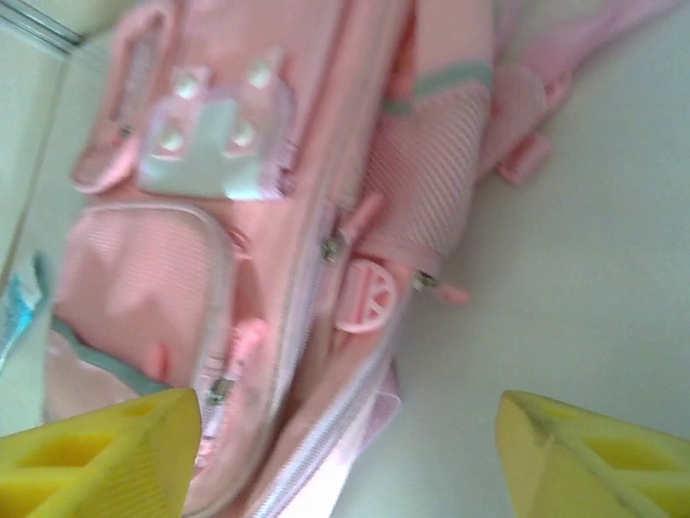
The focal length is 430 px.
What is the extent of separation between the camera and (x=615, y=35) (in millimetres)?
215

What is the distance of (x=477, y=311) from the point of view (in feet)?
0.736

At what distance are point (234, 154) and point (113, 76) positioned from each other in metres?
0.221

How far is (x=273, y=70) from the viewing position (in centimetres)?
21.5

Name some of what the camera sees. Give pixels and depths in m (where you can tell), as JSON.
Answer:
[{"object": "mesh side pocket", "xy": [426, 178]}, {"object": "round pink zip tag", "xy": [361, 292], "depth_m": 0.193}]

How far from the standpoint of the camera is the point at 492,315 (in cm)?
22.0

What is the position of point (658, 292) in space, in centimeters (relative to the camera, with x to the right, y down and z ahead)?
(13.7, 1.5, 18.3)

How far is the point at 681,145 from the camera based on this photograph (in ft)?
0.620

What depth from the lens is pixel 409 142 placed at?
20.2 centimetres

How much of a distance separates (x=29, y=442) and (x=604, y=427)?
0.096 metres

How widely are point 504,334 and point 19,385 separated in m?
0.577

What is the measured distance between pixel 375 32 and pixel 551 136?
10.5 centimetres

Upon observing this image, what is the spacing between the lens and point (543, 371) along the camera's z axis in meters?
0.201

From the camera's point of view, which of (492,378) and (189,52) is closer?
(492,378)

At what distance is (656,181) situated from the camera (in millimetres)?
191

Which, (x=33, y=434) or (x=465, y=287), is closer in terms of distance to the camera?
(x=33, y=434)

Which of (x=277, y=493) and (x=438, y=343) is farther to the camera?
(x=438, y=343)

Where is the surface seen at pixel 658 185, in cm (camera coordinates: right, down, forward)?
(14.3, -3.4, 19.1)
